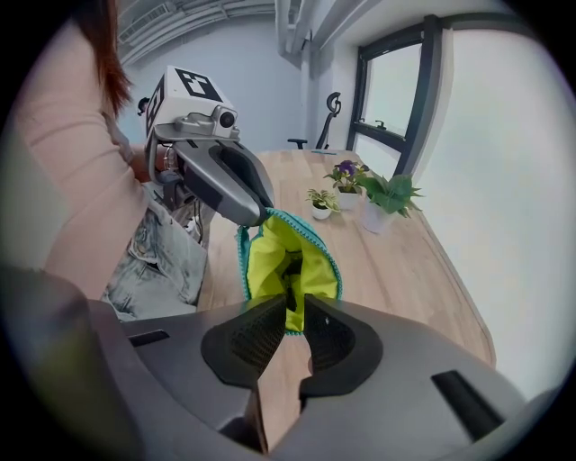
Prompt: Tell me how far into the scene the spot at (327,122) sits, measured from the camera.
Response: ~0.995 metres

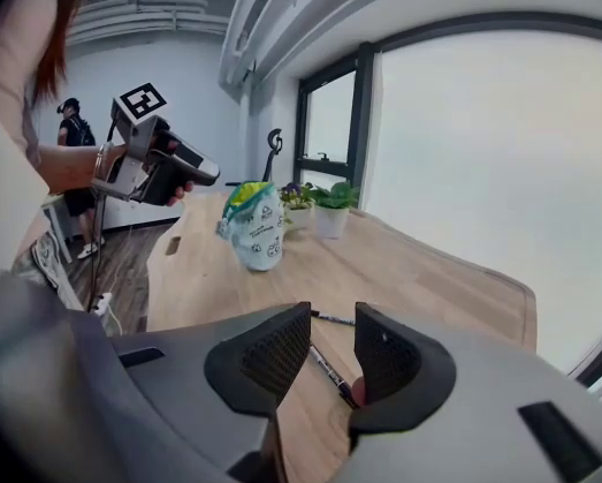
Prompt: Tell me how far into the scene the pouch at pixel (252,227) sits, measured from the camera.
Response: ~0.311 metres

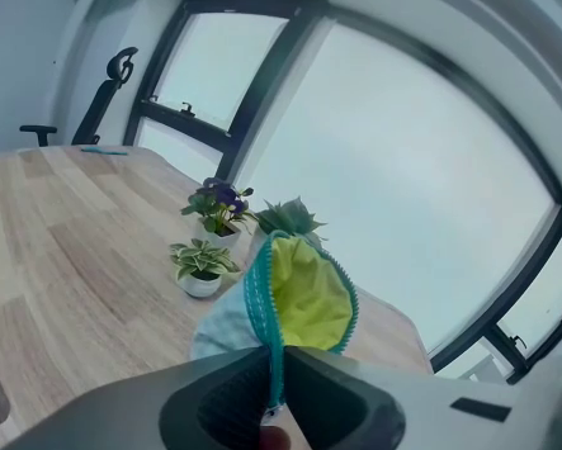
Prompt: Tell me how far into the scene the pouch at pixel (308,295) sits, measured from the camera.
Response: ~0.125 metres

